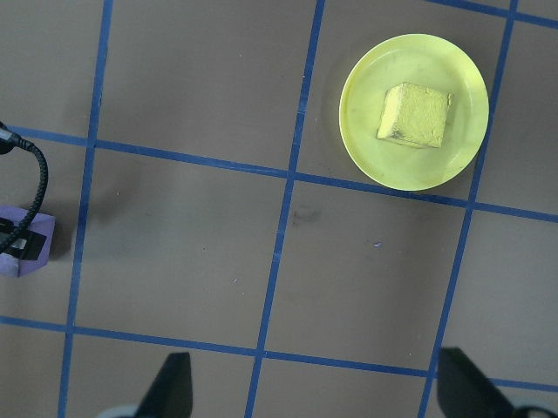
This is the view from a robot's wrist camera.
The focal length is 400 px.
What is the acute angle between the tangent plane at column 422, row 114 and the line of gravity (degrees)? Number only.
88

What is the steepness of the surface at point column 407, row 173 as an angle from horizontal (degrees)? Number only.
13

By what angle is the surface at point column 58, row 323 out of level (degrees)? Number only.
0

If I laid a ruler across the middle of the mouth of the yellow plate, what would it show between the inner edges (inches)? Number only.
6.9

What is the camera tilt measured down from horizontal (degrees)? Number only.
81

